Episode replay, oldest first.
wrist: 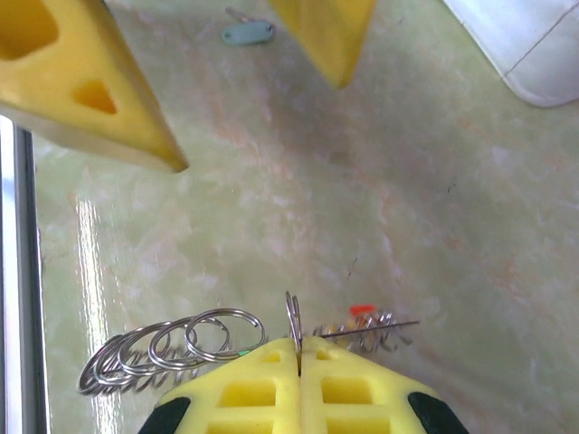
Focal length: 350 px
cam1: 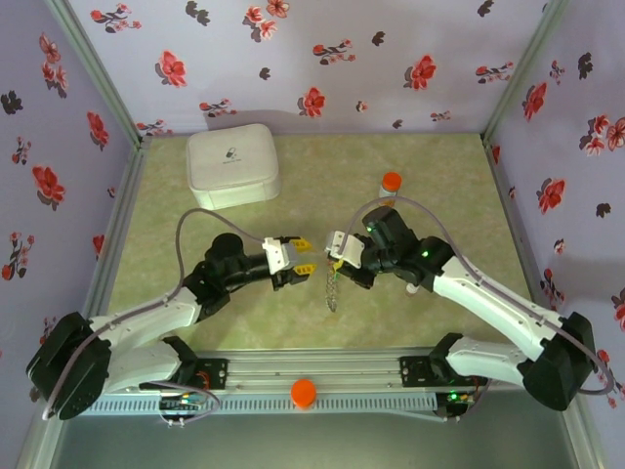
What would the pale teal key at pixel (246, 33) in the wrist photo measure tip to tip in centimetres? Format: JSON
{"result_cm": 5.1}

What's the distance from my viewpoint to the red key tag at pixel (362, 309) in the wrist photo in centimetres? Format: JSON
{"result_cm": 26.7}

